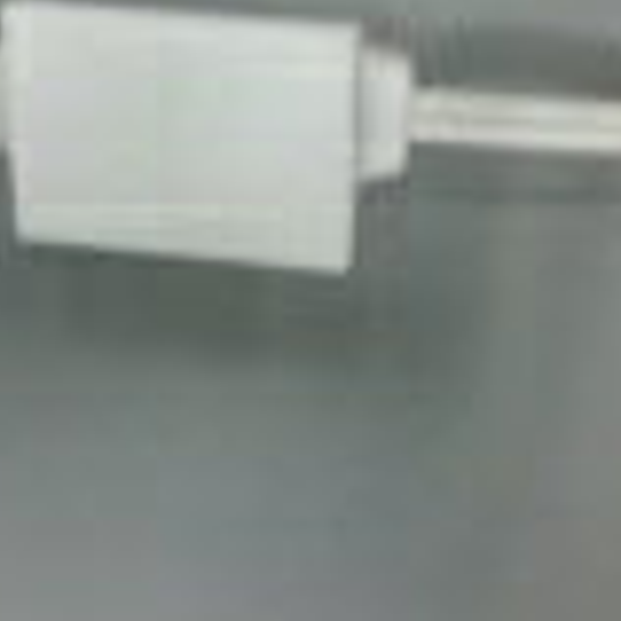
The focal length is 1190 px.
Camera-to-box @ <184, 129> range? No need to be exact. Tell me briefly. I'd say 146 mm.
how far away is the surface at <145, 428> from the camera in this shot
No need to be exact. Tell me briefly. The depth is 191 mm.
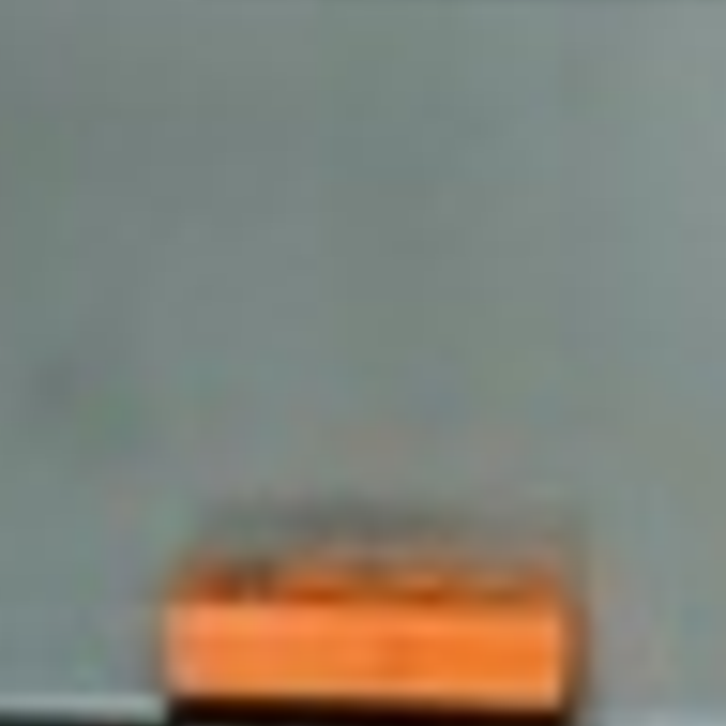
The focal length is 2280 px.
Camera-to-surface at <249, 68> range? No need to be exact. Tell me briefly. I'd say 310 mm.
how far away is the surface at <582, 415> from the camera in this shot
No need to be exact. Tell me briefly. The depth is 320 mm.
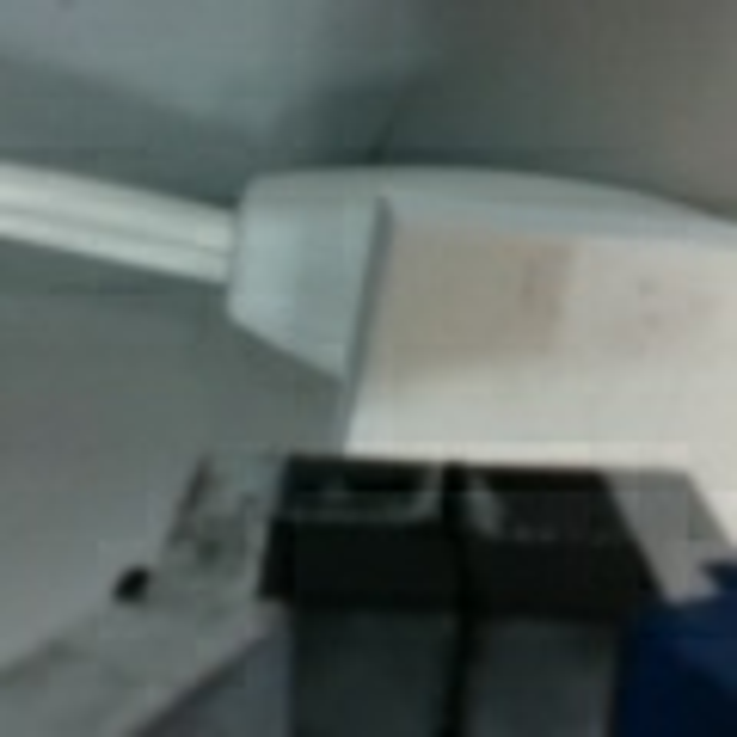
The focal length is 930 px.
Camera-to-surface at <439, 389> range? No need to be exact. Tell me briefly. I'd say 73 mm.
how far away is the white plug @ <463, 316> from the camera in this shot
No need to be exact. Tell me briefly. The depth is 70 mm.
